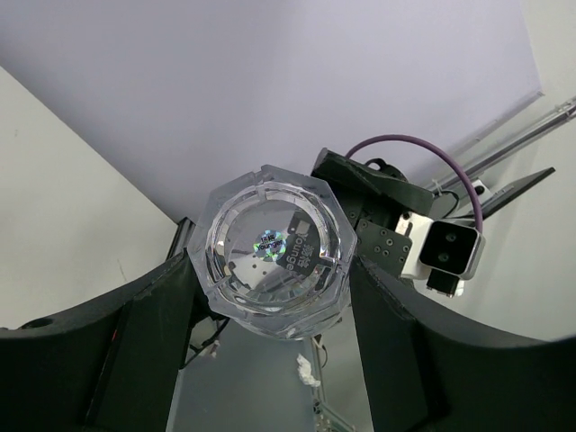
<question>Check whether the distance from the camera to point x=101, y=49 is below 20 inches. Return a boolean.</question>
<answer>False</answer>
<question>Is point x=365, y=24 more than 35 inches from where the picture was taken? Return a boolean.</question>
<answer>False</answer>
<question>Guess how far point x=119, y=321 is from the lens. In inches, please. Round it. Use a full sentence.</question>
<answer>Point x=119, y=321 is at a depth of 3 inches.</answer>
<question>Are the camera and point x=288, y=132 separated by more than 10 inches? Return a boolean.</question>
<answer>True</answer>
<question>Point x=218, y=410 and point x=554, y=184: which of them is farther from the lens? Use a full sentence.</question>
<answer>When point x=218, y=410 and point x=554, y=184 are compared by camera distance, the farther is point x=554, y=184.</answer>
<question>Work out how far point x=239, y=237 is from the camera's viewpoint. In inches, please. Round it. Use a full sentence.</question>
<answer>The camera is separated from point x=239, y=237 by 6 inches.</answer>
